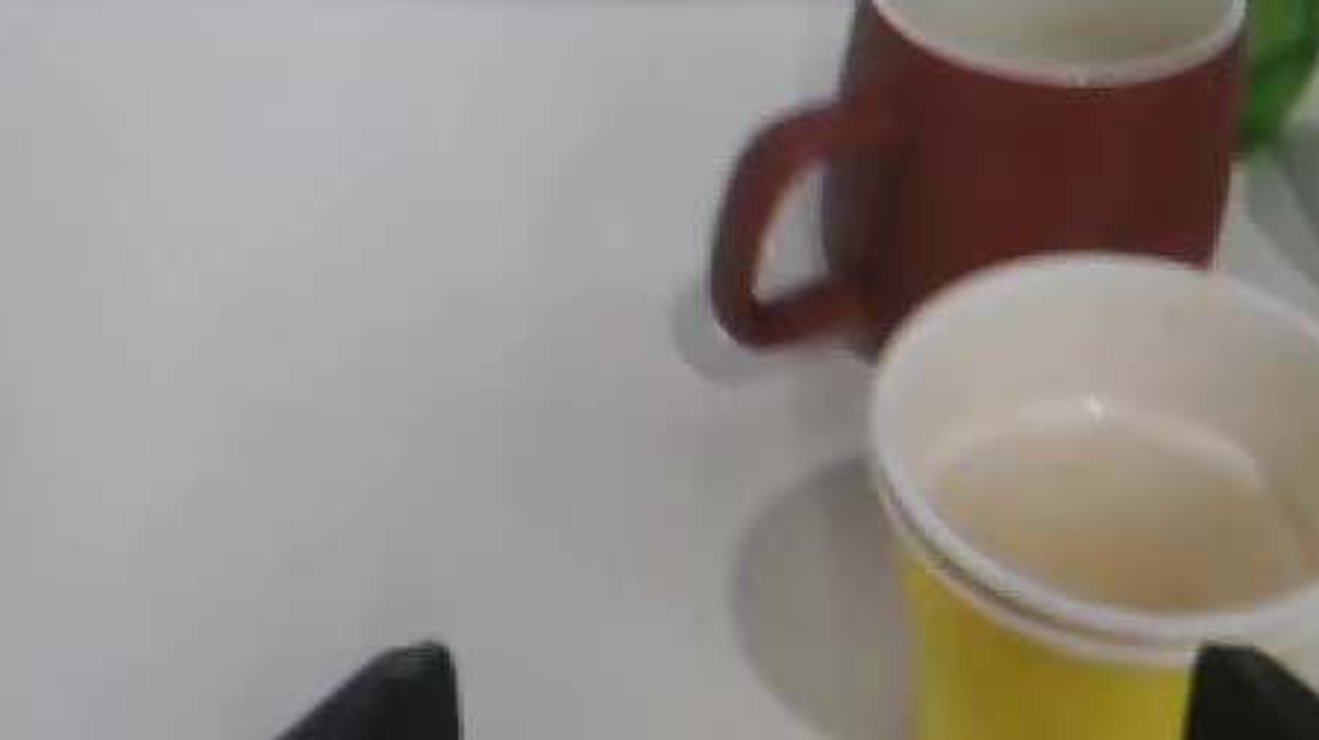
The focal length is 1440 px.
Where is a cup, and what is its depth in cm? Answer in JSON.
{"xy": [938, 145], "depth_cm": 28.0}
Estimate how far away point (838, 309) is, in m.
0.312
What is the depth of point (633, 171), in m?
0.379
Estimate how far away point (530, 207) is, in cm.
36.8
